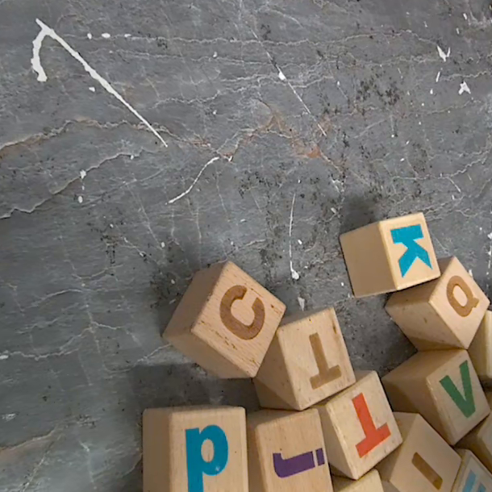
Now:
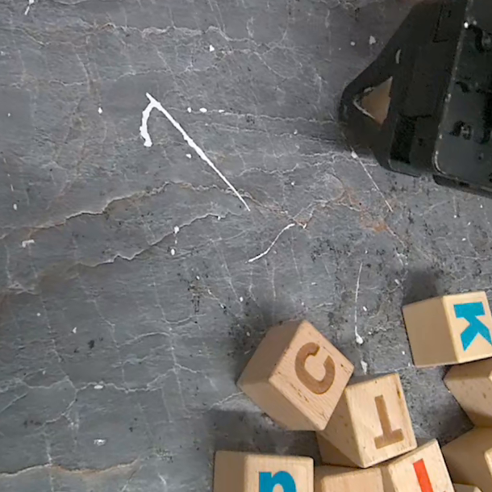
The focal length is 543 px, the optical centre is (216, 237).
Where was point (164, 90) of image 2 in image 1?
[58, 15]
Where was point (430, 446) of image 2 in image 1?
[369, 378]
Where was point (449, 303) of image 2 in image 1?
[386, 229]
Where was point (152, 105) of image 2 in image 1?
[43, 32]
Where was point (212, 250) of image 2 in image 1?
[126, 193]
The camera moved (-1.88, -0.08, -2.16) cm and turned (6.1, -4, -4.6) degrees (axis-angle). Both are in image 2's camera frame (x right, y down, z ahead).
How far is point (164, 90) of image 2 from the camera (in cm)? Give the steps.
In image 1: (58, 15)
Lens distortion: small, but non-square pixels can throw off triangulation
Depth by eye ≈ 25.8 cm
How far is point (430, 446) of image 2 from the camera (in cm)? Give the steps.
In image 1: (369, 378)
Lens distortion: small, but non-square pixels can throw off triangulation
Depth by eye ≈ 23.0 cm
